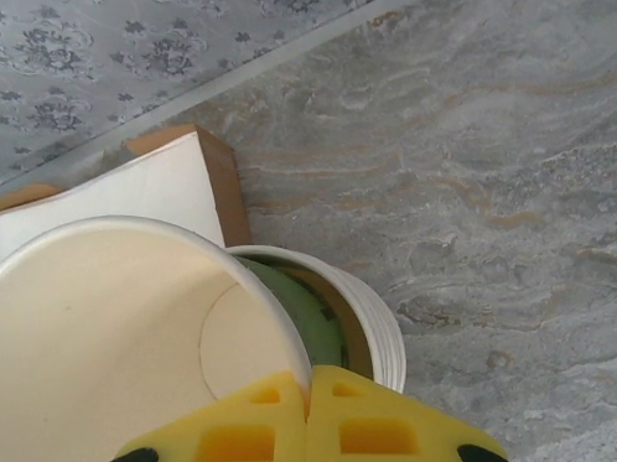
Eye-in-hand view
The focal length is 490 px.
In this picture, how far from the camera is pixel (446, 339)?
32.3cm
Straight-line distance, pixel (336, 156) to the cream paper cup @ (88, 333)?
26.1cm
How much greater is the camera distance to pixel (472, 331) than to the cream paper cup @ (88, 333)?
18.9cm
